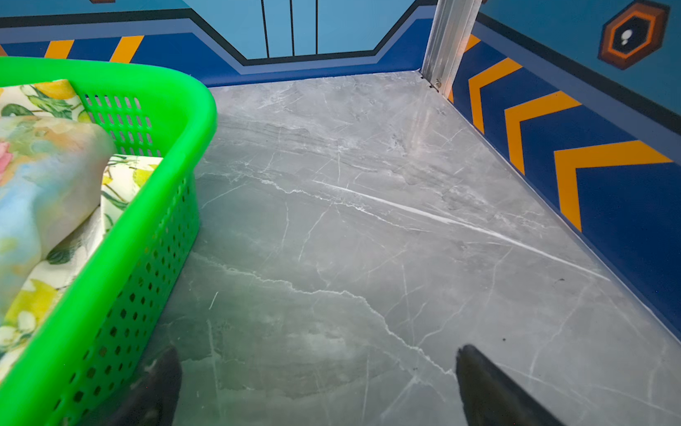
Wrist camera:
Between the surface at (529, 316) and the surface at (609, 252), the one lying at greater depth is the surface at (609, 252).
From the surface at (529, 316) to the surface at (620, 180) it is 16.8 cm.
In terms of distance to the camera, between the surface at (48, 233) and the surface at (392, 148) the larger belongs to the surface at (392, 148).
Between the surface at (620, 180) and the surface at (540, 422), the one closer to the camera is the surface at (540, 422).
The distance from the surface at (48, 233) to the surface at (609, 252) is 41.7 cm.
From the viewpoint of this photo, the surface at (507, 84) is 35.9 cm away.
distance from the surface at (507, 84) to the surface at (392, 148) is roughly 18.8 cm
